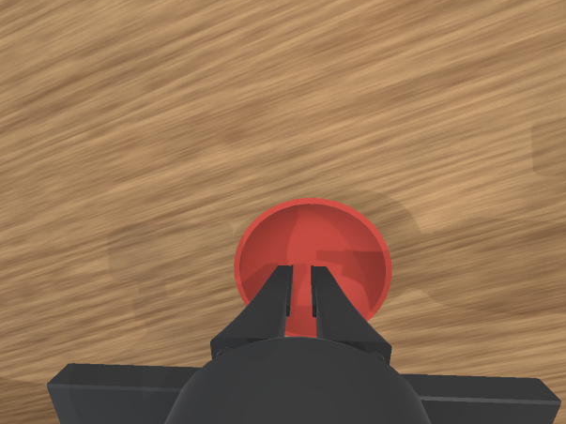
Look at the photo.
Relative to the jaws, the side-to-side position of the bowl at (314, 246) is 8 millimetres right.
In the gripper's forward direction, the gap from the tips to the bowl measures 19 millimetres.
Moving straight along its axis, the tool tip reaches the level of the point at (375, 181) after 23 millimetres.
